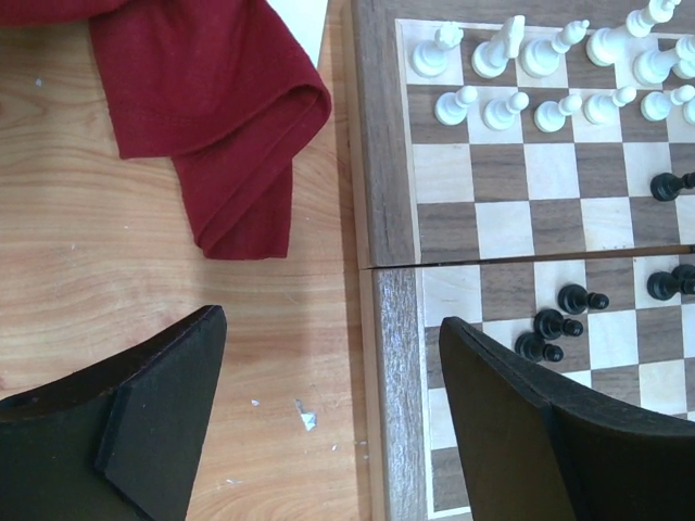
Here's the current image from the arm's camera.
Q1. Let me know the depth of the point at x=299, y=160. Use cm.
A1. 24.2

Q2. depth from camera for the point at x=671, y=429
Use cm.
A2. 6.3

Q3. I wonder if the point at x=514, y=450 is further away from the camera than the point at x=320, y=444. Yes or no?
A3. No

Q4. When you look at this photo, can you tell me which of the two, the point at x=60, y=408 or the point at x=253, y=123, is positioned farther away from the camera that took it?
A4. point at x=253, y=123

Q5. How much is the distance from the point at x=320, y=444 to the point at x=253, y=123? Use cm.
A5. 16.0

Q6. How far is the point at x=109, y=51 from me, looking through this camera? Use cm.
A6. 20.1

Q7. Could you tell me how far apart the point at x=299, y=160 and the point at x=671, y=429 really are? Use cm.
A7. 20.6

